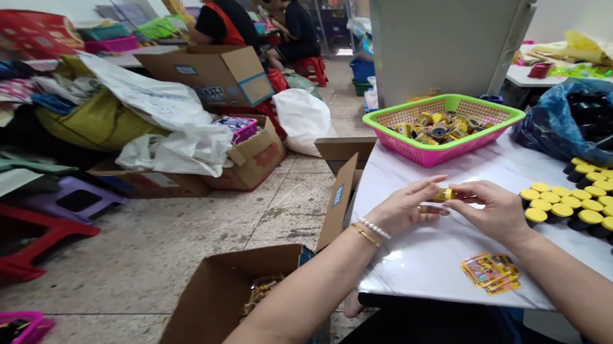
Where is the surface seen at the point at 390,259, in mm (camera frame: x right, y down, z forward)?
(120, 176, 311)

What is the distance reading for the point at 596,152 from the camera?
287 millimetres

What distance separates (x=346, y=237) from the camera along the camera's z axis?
30.5 cm

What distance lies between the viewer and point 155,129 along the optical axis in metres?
1.68

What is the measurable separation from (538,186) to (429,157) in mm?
224

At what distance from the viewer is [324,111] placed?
5.961 feet

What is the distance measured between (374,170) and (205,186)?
1439 millimetres

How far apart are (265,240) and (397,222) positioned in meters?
1.11

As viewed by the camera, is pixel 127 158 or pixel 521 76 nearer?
pixel 521 76

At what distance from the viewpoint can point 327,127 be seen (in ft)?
5.80

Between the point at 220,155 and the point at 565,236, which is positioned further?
the point at 220,155

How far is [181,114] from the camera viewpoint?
1581 mm

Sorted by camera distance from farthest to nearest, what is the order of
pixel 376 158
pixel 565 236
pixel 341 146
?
pixel 341 146, pixel 376 158, pixel 565 236

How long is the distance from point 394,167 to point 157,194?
1.81m

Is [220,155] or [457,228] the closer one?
[457,228]

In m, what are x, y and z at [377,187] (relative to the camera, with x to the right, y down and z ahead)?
(0.141, 0.039, 0.456)

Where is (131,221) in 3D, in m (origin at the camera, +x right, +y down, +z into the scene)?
(-1.020, 0.430, 1.883)

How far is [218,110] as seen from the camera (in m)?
1.97

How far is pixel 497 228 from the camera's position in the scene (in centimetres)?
22.1

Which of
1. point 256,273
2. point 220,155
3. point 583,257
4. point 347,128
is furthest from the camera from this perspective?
point 347,128

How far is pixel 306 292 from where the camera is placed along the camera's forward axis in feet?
0.88

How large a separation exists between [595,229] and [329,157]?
999 millimetres

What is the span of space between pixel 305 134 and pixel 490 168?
1.39 m
